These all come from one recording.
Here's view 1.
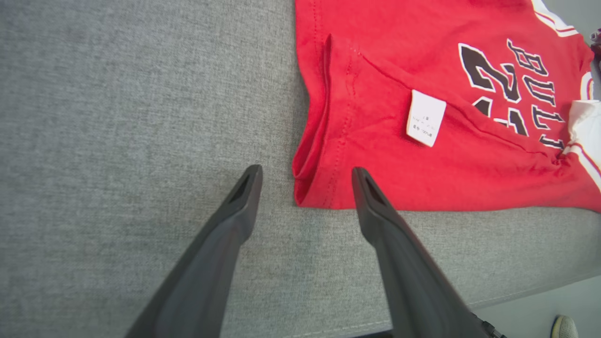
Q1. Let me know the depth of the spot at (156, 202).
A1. roughly 10.1cm

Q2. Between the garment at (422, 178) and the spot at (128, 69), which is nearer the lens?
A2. the spot at (128, 69)

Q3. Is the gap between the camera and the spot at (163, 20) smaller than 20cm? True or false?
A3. true

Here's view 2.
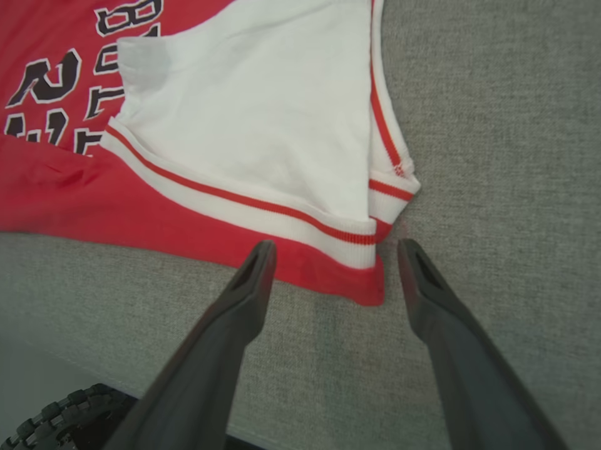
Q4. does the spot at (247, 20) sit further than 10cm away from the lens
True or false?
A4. true

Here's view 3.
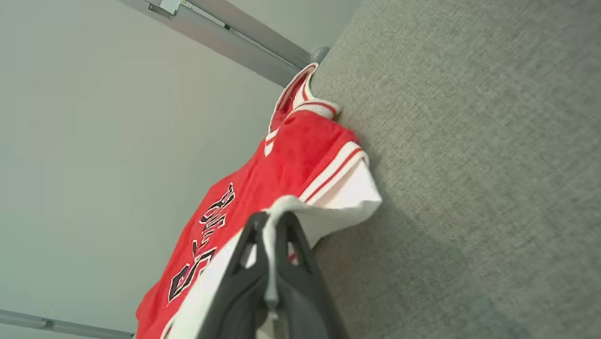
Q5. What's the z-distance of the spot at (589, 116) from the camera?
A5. roughly 11.2cm

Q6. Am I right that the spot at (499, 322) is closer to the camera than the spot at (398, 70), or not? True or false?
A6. true

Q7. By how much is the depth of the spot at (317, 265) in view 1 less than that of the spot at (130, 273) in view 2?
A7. 5.2cm

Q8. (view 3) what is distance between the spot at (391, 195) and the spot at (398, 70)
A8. roughly 7.1cm

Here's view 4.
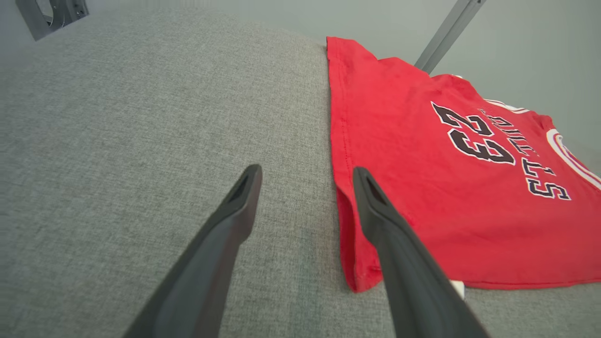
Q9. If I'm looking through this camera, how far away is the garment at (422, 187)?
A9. roughly 17.9cm

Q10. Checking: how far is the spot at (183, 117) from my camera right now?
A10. roughly 16.6cm

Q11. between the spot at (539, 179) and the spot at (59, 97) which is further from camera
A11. the spot at (539, 179)

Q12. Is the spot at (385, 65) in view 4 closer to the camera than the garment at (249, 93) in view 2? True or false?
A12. false

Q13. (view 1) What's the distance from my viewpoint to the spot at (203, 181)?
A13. roughly 10.8cm

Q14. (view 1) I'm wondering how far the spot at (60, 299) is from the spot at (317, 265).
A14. roughly 11.4cm

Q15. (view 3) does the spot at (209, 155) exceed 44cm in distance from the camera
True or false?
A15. true

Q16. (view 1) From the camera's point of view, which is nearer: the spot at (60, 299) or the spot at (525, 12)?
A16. the spot at (60, 299)

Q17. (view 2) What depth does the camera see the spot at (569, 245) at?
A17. roughly 9.8cm

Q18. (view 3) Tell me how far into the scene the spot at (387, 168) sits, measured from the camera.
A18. roughly 17.2cm

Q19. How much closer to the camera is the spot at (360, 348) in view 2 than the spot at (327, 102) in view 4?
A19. 9.7cm

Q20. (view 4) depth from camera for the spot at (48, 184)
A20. roughly 11.7cm

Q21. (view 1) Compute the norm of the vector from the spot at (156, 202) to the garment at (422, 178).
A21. roughly 15.5cm

